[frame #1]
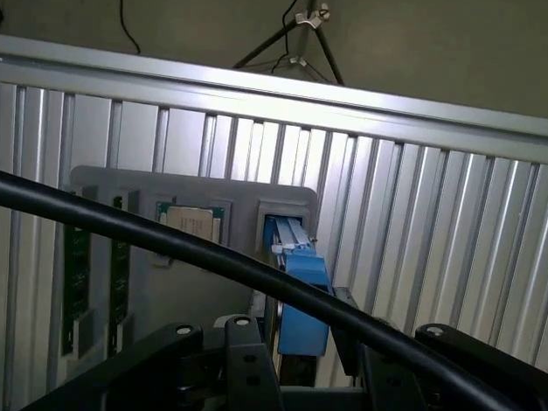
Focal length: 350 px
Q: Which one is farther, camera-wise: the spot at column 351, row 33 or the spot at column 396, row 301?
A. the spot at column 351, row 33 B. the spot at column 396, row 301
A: A
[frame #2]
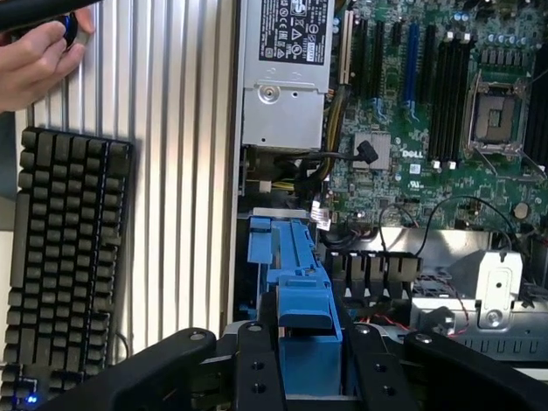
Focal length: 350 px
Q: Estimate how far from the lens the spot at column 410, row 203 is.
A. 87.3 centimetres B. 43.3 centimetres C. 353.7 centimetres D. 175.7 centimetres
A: B
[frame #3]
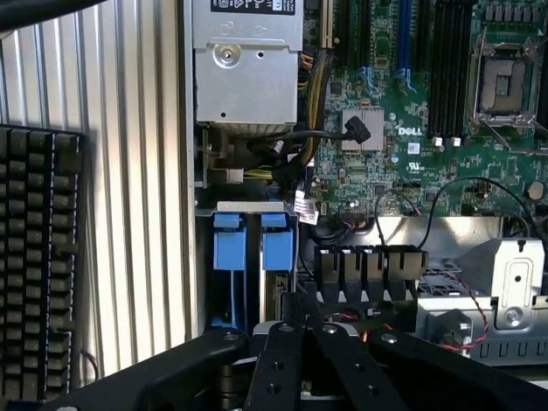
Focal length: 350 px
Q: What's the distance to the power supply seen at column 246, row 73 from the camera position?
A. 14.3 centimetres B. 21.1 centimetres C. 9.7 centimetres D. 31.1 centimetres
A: B
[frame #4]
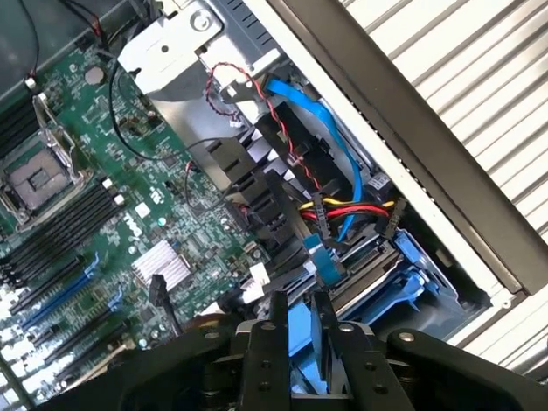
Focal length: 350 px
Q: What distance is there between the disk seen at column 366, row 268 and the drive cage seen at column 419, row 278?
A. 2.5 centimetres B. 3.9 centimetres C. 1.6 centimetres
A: B
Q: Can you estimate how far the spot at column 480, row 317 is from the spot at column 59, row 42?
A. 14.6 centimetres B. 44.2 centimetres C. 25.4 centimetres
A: B
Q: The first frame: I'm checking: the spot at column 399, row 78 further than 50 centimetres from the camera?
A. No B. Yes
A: B
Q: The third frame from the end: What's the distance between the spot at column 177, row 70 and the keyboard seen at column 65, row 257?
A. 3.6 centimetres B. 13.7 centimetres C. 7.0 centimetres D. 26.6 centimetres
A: D
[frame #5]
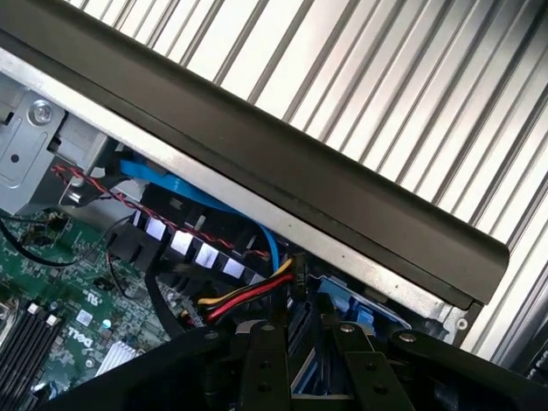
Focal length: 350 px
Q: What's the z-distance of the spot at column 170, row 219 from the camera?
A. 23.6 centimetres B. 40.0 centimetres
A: A
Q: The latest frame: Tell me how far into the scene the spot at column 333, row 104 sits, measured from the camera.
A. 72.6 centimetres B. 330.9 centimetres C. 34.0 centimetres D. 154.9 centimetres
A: C
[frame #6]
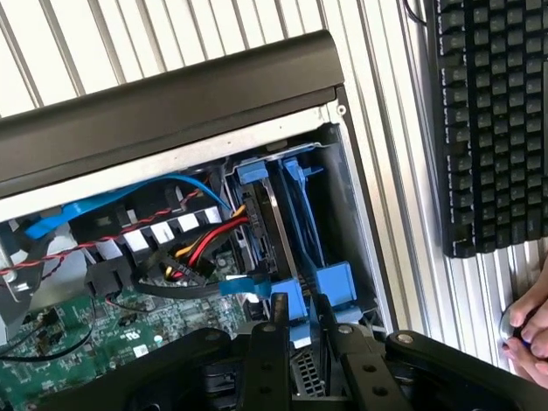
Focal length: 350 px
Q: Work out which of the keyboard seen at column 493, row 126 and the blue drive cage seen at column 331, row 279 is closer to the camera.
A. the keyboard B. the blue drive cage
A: B
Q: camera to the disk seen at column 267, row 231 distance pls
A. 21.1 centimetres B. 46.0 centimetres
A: A
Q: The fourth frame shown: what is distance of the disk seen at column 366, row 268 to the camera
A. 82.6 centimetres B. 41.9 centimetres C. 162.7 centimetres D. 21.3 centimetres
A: D
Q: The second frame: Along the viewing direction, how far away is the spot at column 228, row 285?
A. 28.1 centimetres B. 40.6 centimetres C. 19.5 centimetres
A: A
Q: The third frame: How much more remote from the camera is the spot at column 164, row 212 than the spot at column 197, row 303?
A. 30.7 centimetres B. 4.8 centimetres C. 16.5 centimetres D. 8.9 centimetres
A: C
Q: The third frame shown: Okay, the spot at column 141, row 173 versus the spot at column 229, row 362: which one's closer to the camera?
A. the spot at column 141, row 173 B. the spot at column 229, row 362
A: B
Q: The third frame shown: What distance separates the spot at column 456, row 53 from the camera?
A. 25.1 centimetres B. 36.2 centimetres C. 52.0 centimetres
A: B
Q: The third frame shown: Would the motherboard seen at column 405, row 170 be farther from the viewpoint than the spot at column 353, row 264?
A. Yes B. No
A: A
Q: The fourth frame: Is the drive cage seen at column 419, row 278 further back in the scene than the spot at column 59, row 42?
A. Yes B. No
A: B
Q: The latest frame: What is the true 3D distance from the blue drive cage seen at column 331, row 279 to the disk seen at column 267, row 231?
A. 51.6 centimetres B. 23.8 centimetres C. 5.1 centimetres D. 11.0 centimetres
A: C
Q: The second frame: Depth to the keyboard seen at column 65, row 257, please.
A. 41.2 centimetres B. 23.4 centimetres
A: A
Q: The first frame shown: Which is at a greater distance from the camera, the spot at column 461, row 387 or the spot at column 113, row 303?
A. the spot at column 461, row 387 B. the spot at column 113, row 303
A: B
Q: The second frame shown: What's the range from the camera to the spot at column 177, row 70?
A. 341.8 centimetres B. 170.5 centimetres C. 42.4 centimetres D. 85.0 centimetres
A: C
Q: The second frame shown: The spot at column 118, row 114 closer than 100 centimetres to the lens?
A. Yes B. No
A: A
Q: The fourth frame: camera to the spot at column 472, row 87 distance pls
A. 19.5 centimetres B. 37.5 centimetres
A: B
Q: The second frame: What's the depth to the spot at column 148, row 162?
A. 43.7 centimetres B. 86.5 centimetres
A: A
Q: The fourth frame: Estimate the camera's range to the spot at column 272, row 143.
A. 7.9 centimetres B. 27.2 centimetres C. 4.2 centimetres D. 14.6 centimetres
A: B
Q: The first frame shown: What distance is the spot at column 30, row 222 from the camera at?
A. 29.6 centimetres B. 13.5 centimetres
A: A
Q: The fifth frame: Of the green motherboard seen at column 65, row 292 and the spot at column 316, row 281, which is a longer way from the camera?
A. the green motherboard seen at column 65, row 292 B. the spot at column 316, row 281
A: A
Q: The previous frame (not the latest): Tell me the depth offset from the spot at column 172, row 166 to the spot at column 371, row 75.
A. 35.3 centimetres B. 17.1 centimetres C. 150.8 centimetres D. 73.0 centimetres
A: B
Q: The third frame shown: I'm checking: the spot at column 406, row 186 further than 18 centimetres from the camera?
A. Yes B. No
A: A
